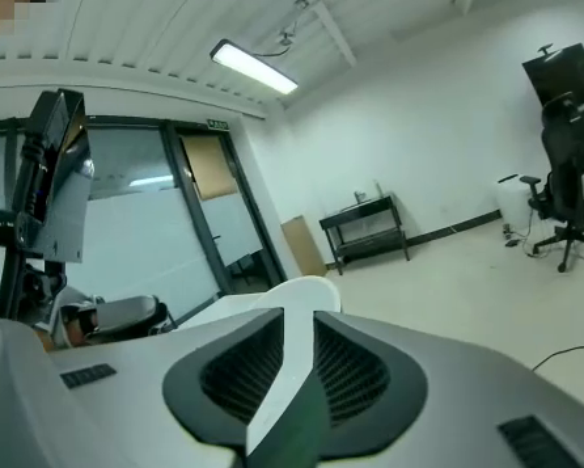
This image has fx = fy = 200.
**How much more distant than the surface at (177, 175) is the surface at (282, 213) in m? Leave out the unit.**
0.71

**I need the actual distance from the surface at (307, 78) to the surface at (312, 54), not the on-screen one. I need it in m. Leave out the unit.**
0.49

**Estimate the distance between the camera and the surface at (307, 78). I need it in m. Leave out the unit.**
2.40

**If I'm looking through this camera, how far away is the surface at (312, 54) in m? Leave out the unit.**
1.91

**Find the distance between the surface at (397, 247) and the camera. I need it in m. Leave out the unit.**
2.62

